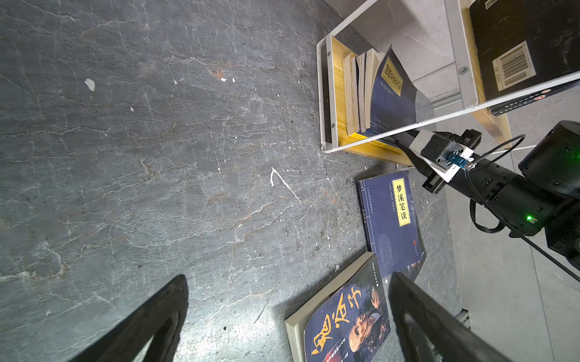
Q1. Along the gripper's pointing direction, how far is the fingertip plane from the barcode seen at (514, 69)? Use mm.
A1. 175 mm

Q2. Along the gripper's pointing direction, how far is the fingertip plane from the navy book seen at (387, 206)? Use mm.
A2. 285 mm

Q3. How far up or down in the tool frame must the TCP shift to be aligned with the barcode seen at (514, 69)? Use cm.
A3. up by 8.2 cm

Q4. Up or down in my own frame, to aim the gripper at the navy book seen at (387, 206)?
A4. down

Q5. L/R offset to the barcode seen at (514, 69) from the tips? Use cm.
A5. right by 24.4 cm

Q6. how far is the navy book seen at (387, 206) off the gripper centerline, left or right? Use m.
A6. right by 0.209 m

